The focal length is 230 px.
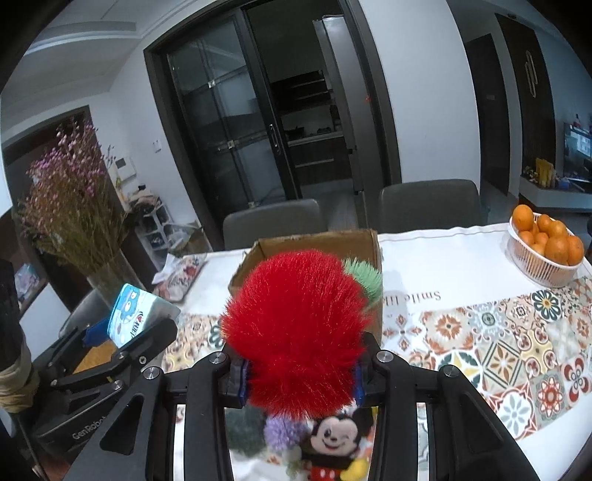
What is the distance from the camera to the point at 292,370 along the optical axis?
0.249 ft

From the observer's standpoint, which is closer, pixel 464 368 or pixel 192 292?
pixel 464 368

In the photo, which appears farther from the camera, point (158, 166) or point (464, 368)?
point (158, 166)

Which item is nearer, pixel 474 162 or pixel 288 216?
pixel 288 216

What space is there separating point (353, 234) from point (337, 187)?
9.848ft

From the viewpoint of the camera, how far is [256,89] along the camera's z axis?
118.4 cm

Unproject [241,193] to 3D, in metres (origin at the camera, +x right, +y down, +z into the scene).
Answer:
(-0.463, -0.484, 1.720)

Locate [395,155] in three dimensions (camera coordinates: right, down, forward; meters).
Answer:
(0.585, -0.602, 1.209)

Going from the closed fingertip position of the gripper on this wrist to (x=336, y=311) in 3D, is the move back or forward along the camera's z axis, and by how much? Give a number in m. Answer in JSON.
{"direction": "back", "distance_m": 0.046}

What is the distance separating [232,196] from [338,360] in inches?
72.29

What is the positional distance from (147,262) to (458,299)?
226.3cm

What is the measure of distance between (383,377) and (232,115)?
1.72m

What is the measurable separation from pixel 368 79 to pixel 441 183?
3.136 feet

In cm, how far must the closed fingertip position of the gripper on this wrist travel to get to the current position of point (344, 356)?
5.4

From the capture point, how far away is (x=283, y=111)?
3.05m

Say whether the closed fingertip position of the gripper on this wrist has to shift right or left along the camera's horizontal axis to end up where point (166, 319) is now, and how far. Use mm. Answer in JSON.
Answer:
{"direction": "left", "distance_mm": 90}

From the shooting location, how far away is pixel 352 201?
2.73 metres

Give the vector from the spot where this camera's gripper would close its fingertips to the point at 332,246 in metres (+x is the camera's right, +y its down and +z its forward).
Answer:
(0.060, -0.052, 0.298)

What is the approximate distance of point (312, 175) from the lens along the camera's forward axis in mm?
3356

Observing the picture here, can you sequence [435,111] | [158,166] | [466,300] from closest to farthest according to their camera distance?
[466,300] < [435,111] < [158,166]

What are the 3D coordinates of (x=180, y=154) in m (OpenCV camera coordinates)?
(-0.935, -0.785, 1.483)

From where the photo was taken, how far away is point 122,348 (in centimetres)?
9.6

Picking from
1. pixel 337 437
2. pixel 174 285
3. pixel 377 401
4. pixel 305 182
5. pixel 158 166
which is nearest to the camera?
pixel 377 401

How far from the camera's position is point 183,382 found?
0.216ft

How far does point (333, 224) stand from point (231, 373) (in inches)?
92.32

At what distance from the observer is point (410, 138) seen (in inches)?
44.09

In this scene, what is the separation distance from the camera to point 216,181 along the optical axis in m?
1.69
